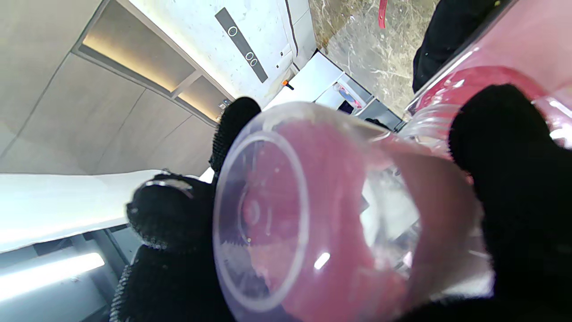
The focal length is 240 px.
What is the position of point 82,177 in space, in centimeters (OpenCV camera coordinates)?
(-60.1, 5.5, 74.3)

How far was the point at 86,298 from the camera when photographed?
2.098 metres

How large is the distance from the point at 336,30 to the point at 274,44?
218 millimetres

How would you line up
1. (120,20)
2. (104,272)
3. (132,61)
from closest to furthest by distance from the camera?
(120,20) → (132,61) → (104,272)

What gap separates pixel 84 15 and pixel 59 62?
0.358 feet

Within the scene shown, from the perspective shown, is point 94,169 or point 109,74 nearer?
point 109,74

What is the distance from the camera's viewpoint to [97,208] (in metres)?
0.772

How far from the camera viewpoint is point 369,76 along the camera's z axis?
2.723 ft

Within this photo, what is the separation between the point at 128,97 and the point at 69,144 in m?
0.197

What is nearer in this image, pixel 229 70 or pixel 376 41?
pixel 376 41

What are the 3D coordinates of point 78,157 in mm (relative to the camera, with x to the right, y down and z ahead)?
(-571, -7, 695)

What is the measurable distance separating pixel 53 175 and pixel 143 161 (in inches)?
10.35

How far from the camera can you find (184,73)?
71.6cm

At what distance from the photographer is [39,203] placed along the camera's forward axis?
2.064 ft

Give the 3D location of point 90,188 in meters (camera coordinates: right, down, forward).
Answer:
(-0.586, 0.090, 0.760)

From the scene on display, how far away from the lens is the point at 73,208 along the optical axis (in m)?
0.707

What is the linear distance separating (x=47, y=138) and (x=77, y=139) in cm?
6.8

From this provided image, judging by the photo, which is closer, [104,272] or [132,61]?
[132,61]

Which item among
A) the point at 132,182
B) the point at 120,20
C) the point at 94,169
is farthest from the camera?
the point at 132,182

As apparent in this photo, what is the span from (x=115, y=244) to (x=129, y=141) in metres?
2.313

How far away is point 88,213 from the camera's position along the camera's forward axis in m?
0.745

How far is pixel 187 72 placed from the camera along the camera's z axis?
2.363 ft

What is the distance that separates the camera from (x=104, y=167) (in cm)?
79.5
